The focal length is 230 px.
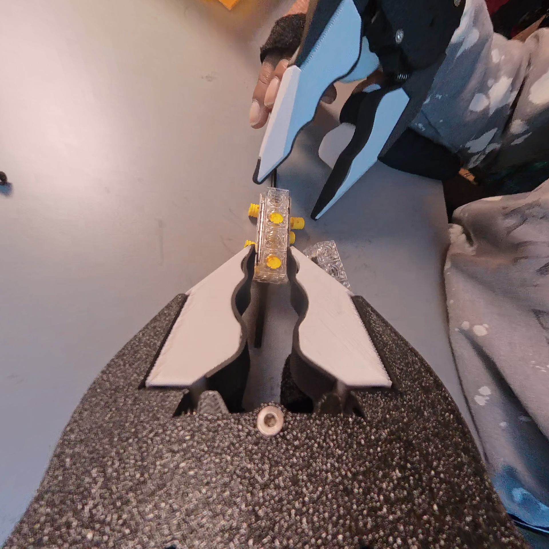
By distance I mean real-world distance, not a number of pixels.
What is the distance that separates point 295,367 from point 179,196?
140 millimetres

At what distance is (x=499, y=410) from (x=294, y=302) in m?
0.235

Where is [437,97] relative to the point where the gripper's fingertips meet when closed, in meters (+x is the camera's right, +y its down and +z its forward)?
(0.174, -0.174, 0.093)

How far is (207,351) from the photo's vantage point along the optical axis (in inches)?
2.85

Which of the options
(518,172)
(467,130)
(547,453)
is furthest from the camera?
(518,172)

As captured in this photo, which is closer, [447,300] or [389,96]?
[389,96]

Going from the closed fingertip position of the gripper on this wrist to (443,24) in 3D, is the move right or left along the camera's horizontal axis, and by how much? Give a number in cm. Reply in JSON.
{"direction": "right", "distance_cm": 10.4}

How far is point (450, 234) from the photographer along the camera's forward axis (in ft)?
0.960

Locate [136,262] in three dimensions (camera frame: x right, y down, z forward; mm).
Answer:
(-82, -7, 137)

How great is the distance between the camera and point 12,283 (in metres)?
0.112

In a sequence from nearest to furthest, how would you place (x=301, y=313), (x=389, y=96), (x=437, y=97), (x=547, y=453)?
(x=301, y=313) < (x=389, y=96) < (x=547, y=453) < (x=437, y=97)

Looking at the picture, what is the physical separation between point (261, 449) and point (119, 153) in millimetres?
185

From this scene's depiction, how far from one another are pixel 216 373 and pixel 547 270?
0.257 metres

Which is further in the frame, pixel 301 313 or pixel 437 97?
pixel 437 97

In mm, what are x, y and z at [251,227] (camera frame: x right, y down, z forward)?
(-17, -36, 177)

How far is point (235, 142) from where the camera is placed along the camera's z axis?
195mm

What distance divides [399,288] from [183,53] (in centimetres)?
28.9

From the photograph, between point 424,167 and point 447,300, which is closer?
point 447,300

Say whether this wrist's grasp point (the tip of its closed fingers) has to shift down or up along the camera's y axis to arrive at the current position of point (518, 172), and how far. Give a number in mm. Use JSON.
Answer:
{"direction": "up", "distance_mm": 149}

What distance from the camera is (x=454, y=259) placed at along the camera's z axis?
24.9 centimetres

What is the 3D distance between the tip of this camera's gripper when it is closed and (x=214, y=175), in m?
0.080

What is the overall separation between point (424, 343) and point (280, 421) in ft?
0.715

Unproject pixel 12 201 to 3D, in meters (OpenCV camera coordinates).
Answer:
(-0.138, -0.038, 0.121)

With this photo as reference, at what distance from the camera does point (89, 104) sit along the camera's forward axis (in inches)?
6.04

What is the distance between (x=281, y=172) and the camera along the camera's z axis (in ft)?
0.678

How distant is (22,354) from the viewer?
0.347 ft

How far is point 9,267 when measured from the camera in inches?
4.44
